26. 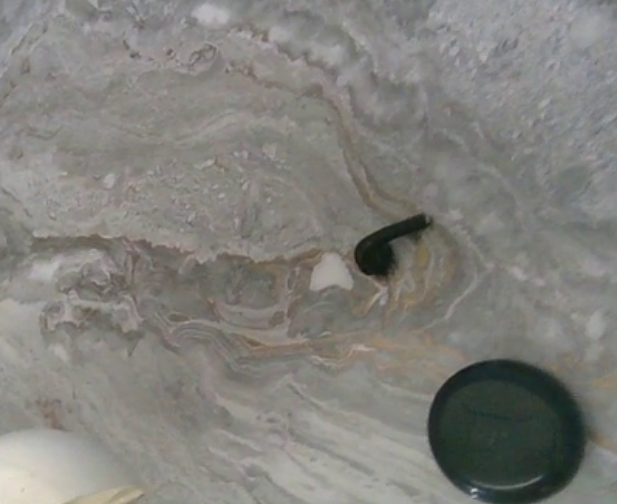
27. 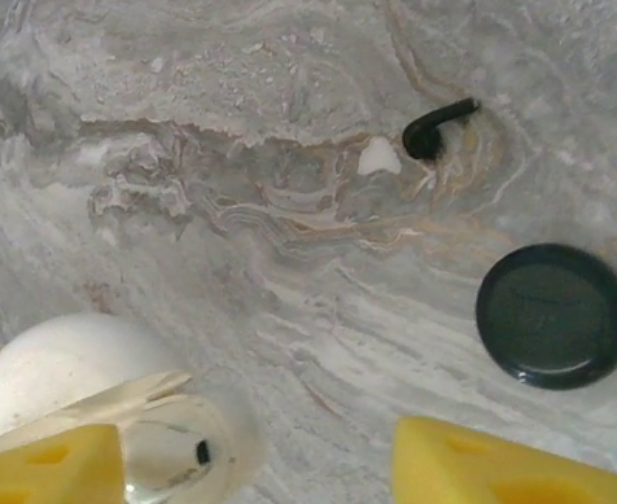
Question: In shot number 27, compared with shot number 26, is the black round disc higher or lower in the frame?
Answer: higher

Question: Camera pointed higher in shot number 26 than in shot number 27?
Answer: yes

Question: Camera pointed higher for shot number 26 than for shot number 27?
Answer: yes

